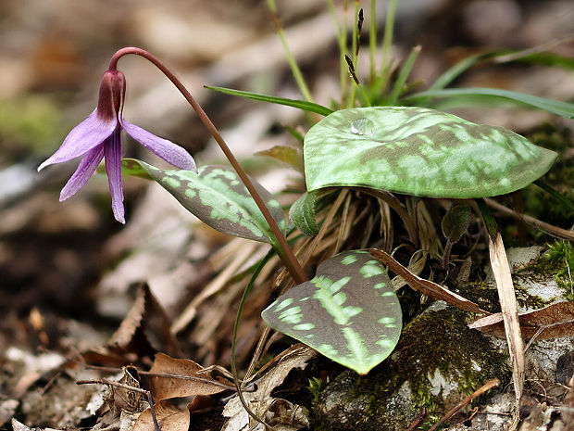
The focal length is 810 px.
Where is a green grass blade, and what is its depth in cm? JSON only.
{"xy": [275, 100], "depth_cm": 30.4}
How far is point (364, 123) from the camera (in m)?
0.269
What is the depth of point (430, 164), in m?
0.239
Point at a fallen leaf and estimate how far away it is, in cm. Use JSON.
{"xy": [426, 284], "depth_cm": 27.2}
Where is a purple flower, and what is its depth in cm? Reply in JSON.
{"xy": [108, 144], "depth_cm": 26.5}
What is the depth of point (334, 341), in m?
0.244
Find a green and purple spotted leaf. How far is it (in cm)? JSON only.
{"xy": [418, 153], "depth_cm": 24.1}
